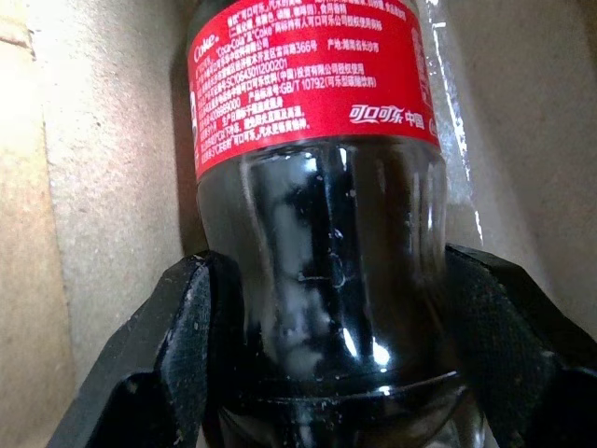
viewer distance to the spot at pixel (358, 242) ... 8 centimetres
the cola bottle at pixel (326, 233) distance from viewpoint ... 8 centimetres
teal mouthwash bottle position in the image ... not visible
